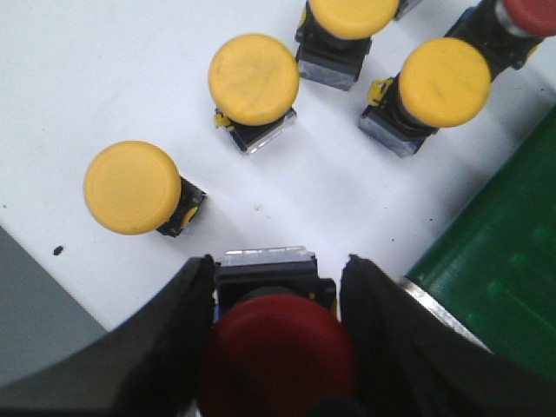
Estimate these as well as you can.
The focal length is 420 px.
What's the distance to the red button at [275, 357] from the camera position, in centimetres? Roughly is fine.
10 centimetres
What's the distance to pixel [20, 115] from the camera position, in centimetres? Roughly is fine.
25 centimetres
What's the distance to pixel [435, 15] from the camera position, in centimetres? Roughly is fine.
26 centimetres
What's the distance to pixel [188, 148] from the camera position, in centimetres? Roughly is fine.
25 centimetres
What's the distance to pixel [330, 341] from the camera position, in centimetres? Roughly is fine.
10 centimetres
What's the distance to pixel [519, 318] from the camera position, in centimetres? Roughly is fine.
18 centimetres
